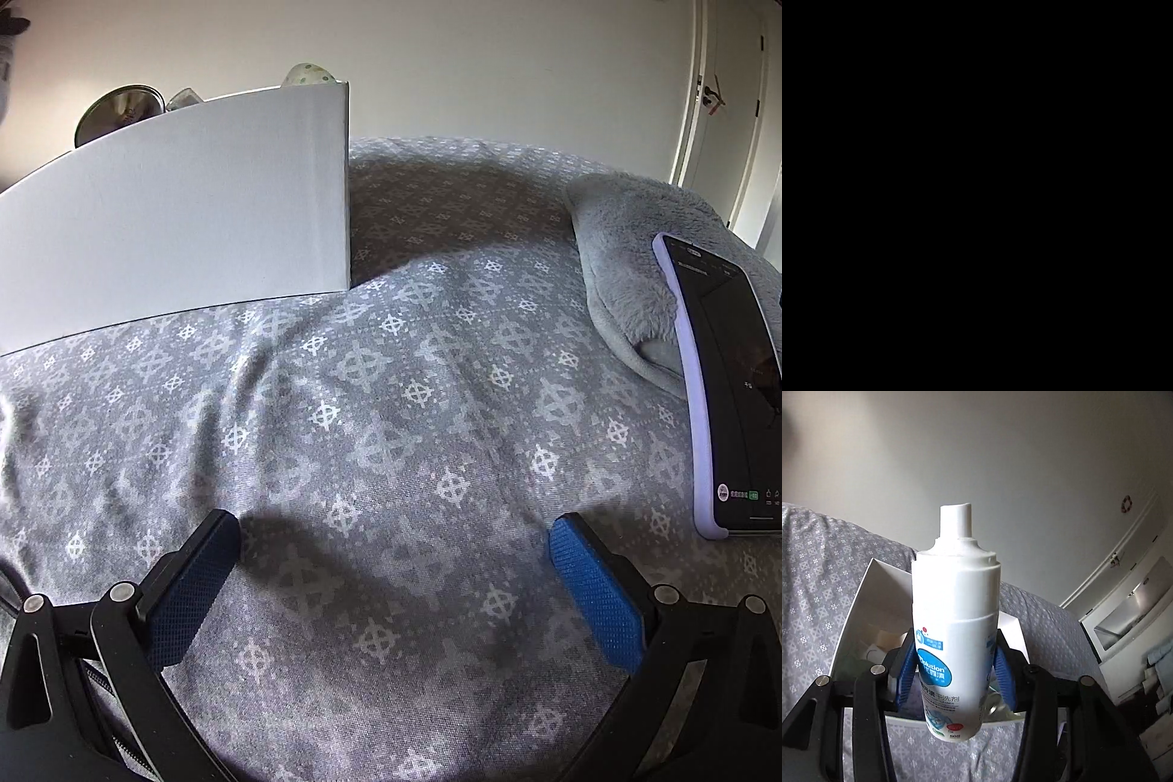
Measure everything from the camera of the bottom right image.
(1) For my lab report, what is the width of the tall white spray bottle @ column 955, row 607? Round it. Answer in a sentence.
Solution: A grasp on the tall white spray bottle @ column 955, row 607 requires a jaw opening of about 4 cm.
